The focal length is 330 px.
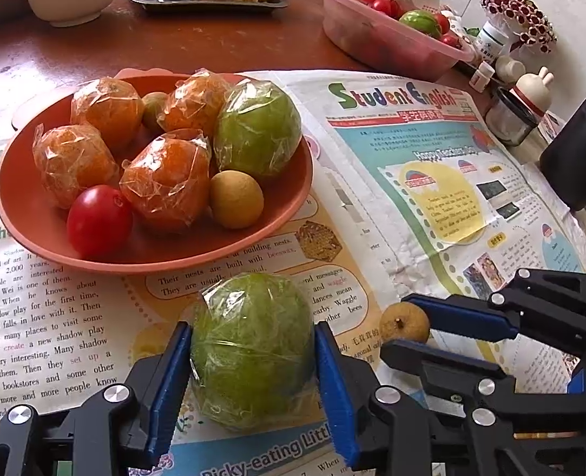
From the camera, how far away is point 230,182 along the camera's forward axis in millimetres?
143

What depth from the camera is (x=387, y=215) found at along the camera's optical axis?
0.199 m

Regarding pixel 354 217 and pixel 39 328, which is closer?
pixel 39 328

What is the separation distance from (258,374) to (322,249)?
0.089 meters

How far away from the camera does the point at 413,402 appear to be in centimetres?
7.5

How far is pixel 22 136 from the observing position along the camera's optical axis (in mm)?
122

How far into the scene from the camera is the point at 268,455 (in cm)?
10.8

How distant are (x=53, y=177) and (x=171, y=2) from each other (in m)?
0.293

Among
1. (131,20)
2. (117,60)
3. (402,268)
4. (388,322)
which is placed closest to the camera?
(388,322)

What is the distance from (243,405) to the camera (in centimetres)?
9.1

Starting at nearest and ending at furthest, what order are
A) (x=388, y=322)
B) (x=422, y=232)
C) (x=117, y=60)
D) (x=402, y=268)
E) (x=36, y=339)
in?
(x=36, y=339)
(x=388, y=322)
(x=402, y=268)
(x=422, y=232)
(x=117, y=60)

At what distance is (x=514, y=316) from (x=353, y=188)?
121mm

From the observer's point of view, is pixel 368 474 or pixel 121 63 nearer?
pixel 368 474

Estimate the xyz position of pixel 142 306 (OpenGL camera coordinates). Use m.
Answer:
(-0.061, -0.028, -0.125)

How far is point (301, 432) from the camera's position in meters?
0.117

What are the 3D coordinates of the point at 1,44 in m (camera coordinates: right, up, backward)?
(-0.307, 0.223, -0.210)

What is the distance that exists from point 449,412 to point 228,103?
189 mm

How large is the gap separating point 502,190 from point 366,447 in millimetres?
304

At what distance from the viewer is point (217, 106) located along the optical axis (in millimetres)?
154

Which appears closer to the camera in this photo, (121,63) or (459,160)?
(121,63)

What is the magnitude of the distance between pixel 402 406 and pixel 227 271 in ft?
0.318

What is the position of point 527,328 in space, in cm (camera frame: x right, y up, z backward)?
(11.8, -4.2, -13.1)

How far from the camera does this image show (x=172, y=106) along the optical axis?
0.480ft
